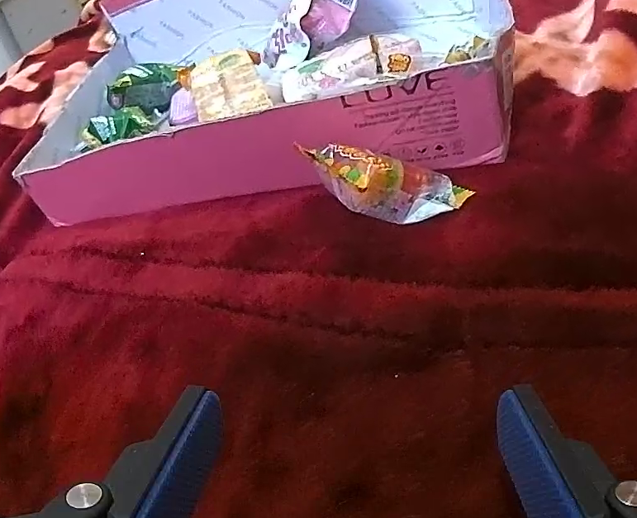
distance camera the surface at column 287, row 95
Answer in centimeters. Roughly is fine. About 23 centimeters
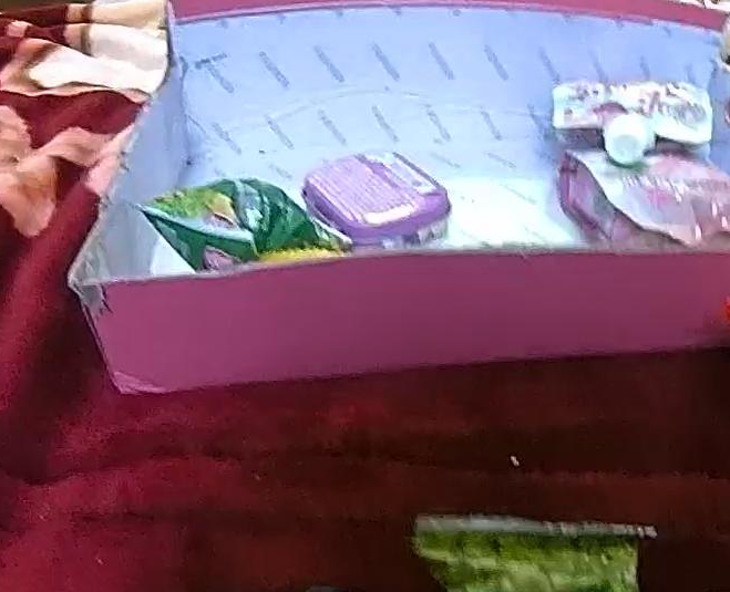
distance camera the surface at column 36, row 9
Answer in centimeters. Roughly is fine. About 62 centimeters
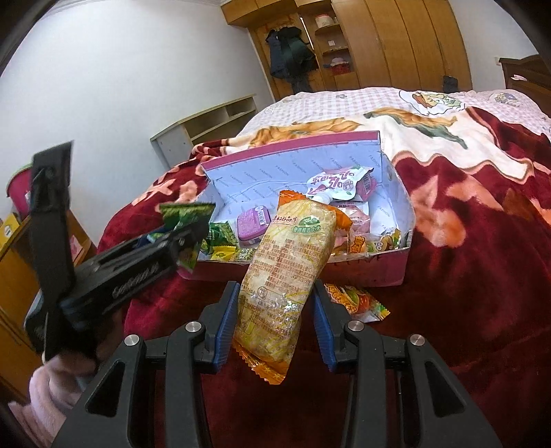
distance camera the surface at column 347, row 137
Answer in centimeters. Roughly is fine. About 24 centimeters
